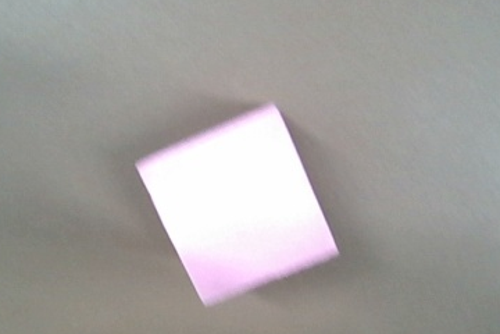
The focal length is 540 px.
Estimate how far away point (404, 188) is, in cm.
27.0
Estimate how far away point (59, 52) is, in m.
0.259
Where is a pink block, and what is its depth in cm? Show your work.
Position in the image: (232, 194)
Edges: (205, 132), (268, 281)
Size in the image = sqrt((268 - 205)^2 + (281 - 132)^2) = 162 px
Physical size ≈ 6.3 cm
Distance = focal length * physical size / size in the image = 540 * 6.3 / 162 = 21.0 cm
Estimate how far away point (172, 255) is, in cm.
27.6
